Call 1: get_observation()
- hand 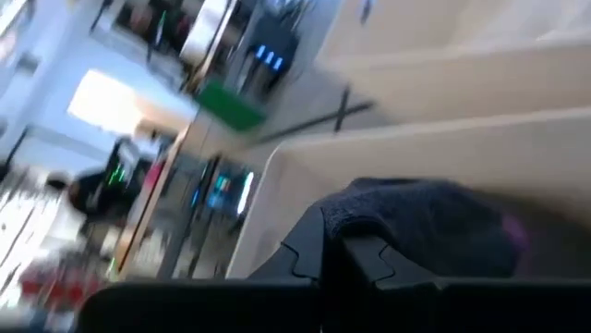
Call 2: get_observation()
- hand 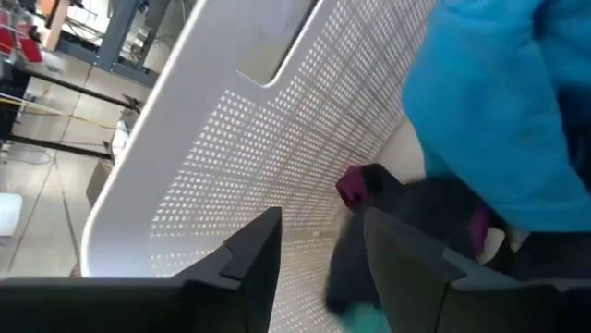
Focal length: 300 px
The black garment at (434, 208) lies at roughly 0.19 meters from the camera.
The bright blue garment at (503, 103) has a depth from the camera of 0.13 meters.
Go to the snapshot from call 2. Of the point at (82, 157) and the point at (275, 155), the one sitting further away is the point at (82, 157).
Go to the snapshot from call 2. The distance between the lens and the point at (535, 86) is 0.12 meters.
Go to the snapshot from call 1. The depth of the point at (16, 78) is 2.96 meters.
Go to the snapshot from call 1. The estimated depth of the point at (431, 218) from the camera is 0.12 meters.
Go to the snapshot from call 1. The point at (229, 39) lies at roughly 3.21 meters from the camera.
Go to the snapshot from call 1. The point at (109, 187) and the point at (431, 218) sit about 3.35 meters from each other.
